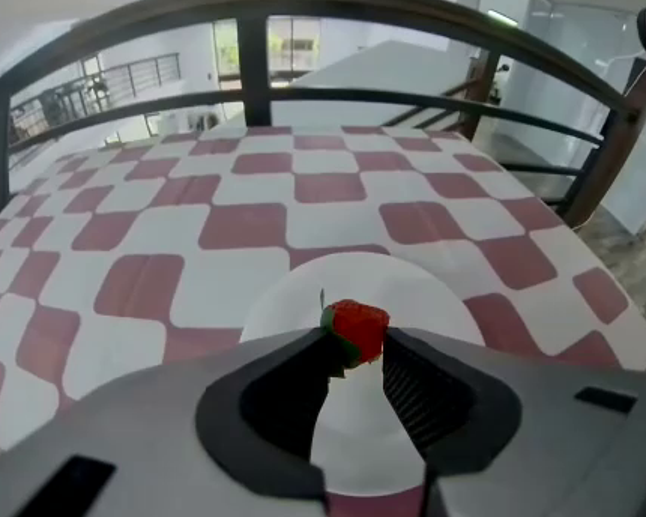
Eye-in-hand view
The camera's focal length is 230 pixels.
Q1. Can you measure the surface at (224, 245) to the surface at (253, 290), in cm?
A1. approx. 5.9 cm

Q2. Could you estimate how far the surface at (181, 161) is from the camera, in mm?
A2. approx. 308 mm

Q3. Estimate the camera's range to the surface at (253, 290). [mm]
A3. approx. 174 mm

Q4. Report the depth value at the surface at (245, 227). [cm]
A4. approx. 21.8 cm

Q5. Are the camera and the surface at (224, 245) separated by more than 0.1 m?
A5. yes

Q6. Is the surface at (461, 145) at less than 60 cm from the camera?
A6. yes

